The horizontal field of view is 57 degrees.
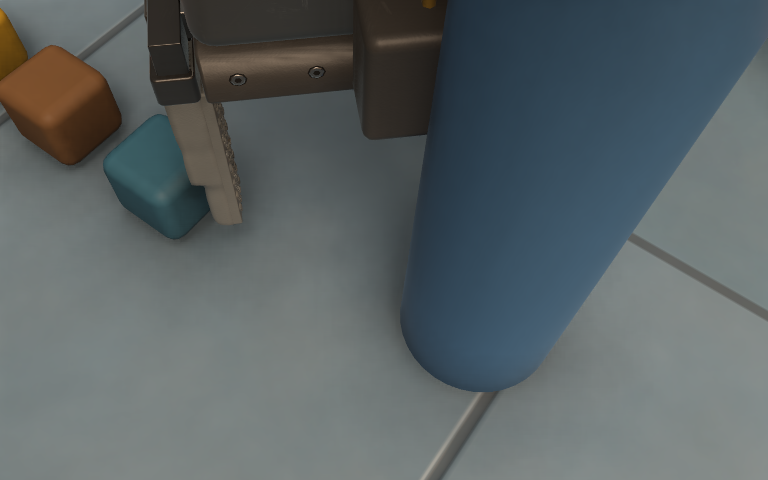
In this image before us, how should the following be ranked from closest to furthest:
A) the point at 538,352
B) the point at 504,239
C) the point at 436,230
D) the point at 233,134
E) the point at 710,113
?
the point at 710,113, the point at 504,239, the point at 436,230, the point at 538,352, the point at 233,134

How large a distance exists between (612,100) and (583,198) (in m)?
0.03

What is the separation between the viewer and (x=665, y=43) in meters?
0.11

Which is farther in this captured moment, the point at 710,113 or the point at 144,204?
the point at 144,204

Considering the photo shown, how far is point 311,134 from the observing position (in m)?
0.32

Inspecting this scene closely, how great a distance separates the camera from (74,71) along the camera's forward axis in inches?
11.32

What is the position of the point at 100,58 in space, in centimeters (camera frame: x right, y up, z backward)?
(-13.3, 8.5, -33.6)

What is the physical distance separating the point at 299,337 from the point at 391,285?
0.04 metres

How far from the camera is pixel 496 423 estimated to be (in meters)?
0.26

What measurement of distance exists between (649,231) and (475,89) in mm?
190

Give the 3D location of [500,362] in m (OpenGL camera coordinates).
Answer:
(0.039, -0.041, -0.237)

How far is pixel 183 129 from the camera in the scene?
0.723 ft

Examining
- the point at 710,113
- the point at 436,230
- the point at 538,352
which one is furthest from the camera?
the point at 538,352

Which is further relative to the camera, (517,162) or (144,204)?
(144,204)

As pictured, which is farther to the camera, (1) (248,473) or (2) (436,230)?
(1) (248,473)

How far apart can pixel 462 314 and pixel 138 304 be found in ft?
0.44

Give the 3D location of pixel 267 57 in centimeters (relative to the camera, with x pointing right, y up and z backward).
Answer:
(-3.0, 4.7, -18.3)

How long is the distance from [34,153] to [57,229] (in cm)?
4.2

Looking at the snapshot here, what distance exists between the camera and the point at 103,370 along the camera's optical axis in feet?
0.86

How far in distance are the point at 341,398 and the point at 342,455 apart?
2.0cm

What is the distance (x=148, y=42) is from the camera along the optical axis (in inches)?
7.52

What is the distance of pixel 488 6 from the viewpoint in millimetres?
123

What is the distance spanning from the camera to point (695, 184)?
315mm
